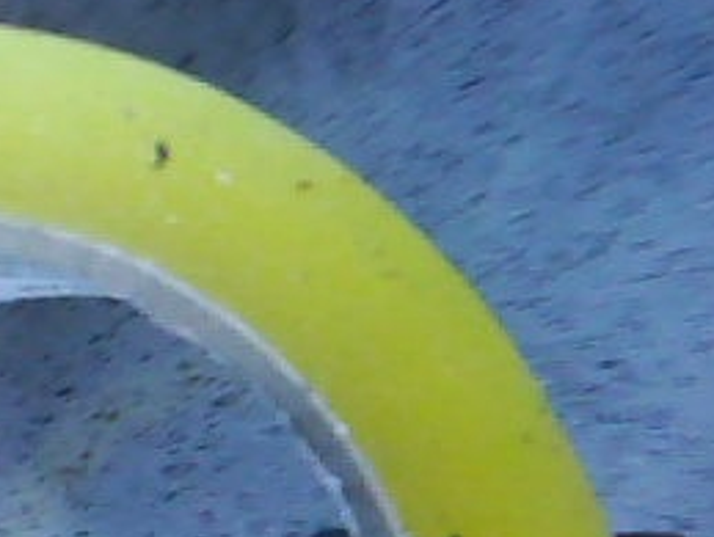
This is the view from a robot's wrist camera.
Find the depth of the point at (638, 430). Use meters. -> Roughly 0.241 m.
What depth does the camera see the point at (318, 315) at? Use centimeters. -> Roughly 9.8 cm.
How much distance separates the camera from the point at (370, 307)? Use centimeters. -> Roughly 9.8 cm.
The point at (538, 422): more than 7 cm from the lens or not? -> Yes.
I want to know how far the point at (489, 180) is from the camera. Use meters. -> Roughly 0.251 m.
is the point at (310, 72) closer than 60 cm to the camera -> Yes.
